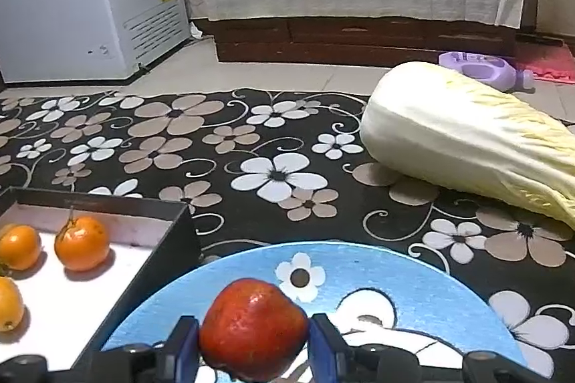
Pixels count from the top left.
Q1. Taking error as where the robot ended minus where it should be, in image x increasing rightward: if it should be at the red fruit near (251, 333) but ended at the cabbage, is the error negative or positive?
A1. positive

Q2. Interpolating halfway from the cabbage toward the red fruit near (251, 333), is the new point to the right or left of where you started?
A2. left

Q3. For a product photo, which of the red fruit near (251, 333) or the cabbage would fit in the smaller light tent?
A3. the red fruit

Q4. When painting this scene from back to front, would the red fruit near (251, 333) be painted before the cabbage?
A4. no

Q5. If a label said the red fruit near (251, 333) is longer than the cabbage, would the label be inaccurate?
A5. yes

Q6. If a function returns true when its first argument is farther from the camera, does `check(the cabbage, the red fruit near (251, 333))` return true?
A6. yes

